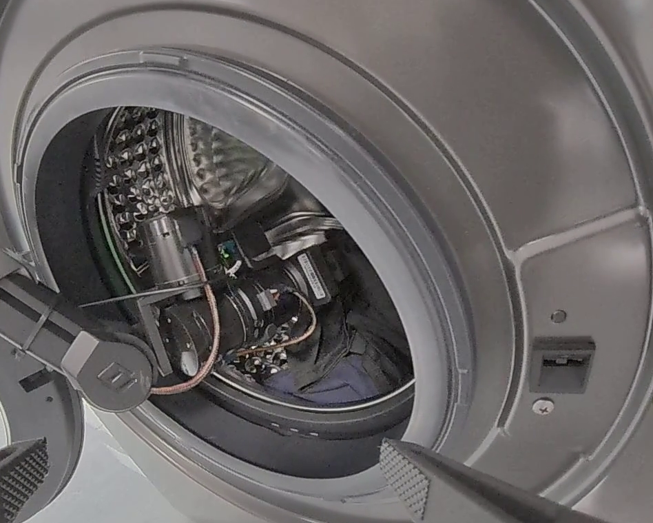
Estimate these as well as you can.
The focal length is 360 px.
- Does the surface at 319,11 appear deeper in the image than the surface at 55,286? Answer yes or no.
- No.
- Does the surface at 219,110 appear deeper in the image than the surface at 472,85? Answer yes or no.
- Yes.
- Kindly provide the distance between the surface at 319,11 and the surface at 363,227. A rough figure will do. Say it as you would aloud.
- Seven centimetres.
